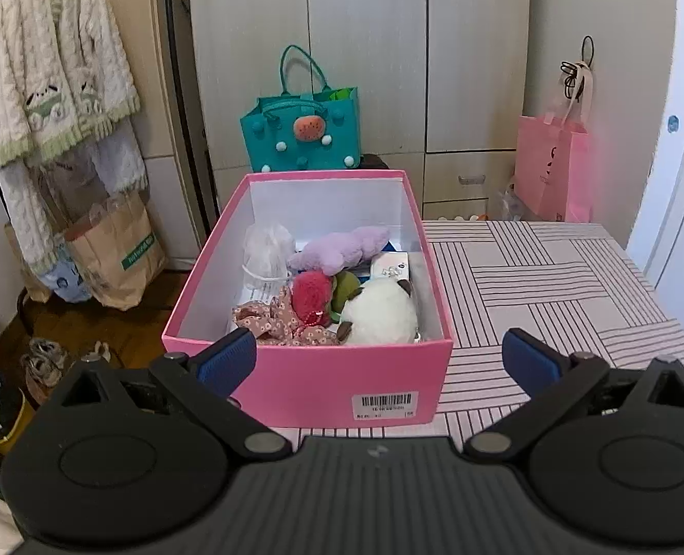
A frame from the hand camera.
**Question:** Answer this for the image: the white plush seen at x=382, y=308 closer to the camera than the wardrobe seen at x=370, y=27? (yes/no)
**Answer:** yes

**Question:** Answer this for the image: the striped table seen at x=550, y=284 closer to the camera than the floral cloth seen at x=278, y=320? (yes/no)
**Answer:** no

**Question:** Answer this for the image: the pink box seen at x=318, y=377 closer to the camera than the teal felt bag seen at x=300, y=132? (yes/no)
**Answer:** yes

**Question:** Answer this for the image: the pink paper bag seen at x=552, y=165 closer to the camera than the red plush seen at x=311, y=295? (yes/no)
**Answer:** no

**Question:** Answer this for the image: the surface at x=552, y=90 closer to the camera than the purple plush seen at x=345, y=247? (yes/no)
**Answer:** no

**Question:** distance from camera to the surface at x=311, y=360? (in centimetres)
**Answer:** 24.8 cm or so.

